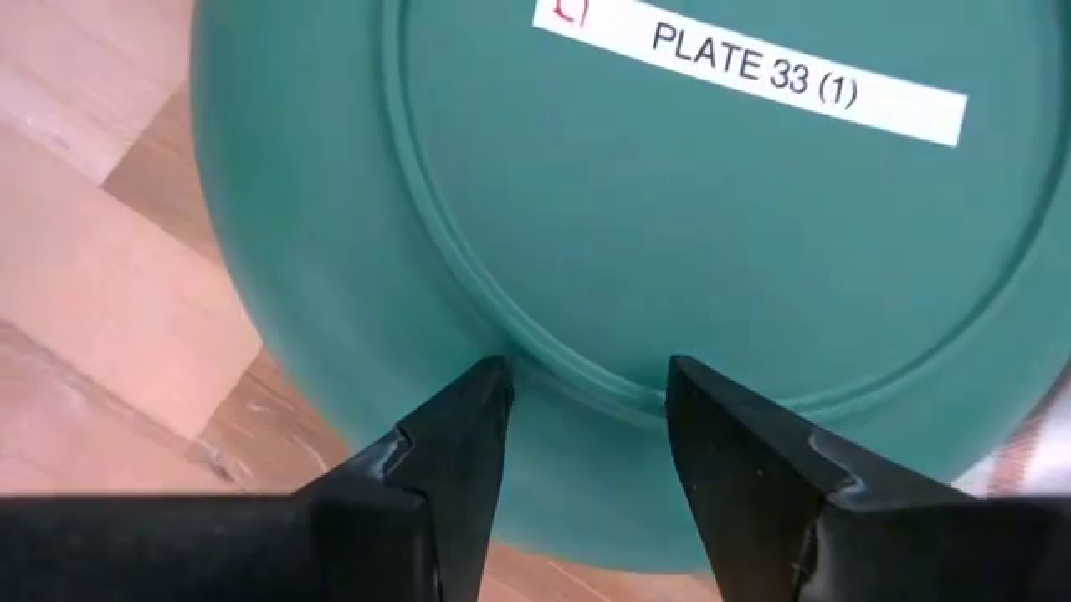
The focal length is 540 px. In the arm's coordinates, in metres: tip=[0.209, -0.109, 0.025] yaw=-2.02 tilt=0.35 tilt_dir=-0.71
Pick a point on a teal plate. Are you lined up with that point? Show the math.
Teal plate: at (492, 191)
Going straight down, the gripper lands at: (577, 383)
Offset right in the picture ≈ -0.019 m
Offset up in the picture ≈ 0.042 m
Picture right, in the arm's axes = (cos(yaw), sin(yaw)) = (cos(-2.02), sin(-2.02)) = (-0.434, -0.901)
Picture up, in the arm's axes = (-sin(yaw), cos(yaw)) = (0.901, -0.434)
Move = offset right * picture right + offset up * picture up = -0.019 * (-0.434, -0.901) + 0.042 * (0.901, -0.434) = (0.046, -0.001) m
Goal = tip + move = (0.209, -0.109) + (0.046, -0.001) = (0.255, -0.110) m
Distance to move = sqrt(0.046^2 + (-0.001)^2) = 0.046 m
Lined up (within 0.02 m)? 0.046 >= 0.02, so no
